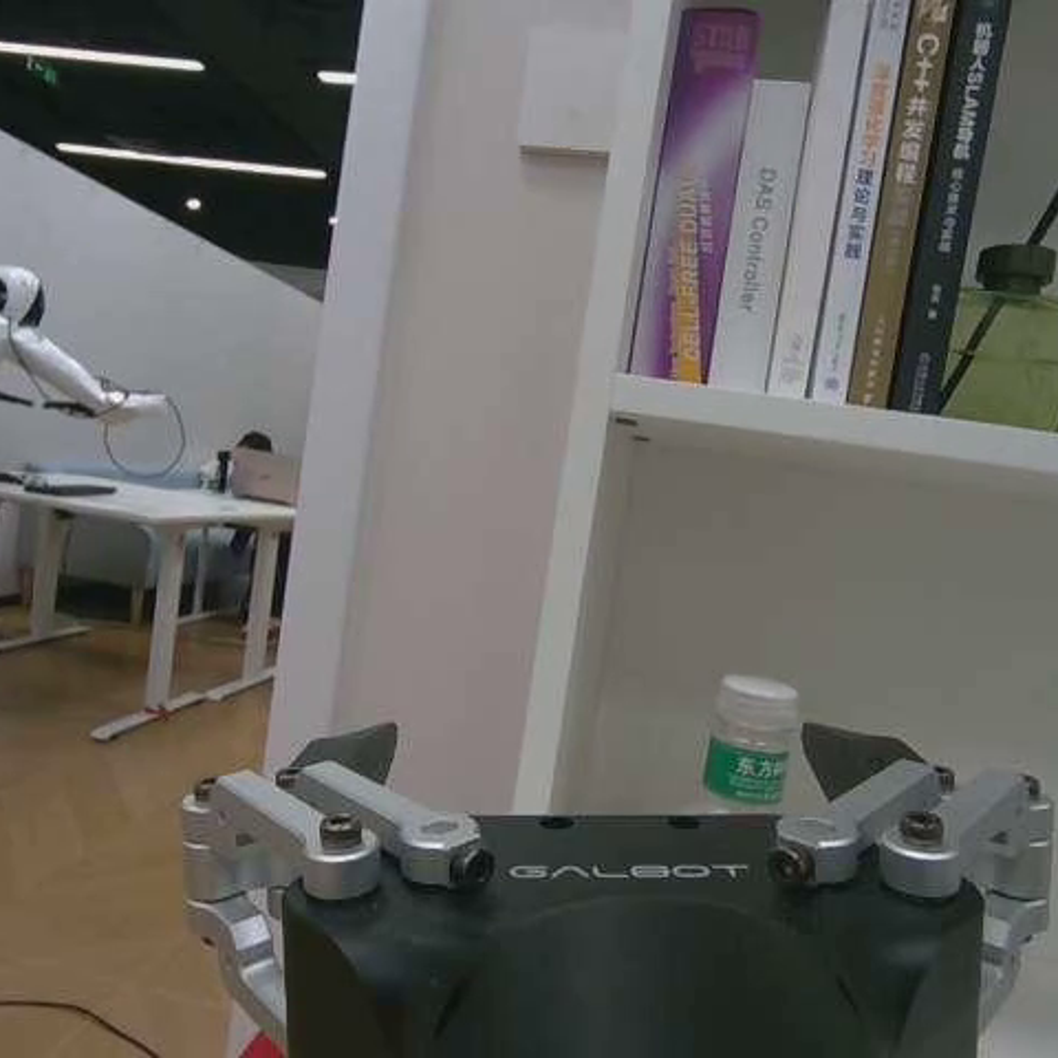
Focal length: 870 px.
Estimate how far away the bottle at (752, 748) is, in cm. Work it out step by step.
Actual size ≈ 4.0 cm
Opposite edges: (708, 740), (788, 756)
Size in pixels = sqrt((788 - 708)^2 + (756 - 740)^2) = 82 px
Depth = focal length * actual size / size in pixels = 870 * 4.0 / 82 = 42.4 cm
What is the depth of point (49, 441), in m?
3.98
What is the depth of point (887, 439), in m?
0.39
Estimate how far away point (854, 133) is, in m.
0.44
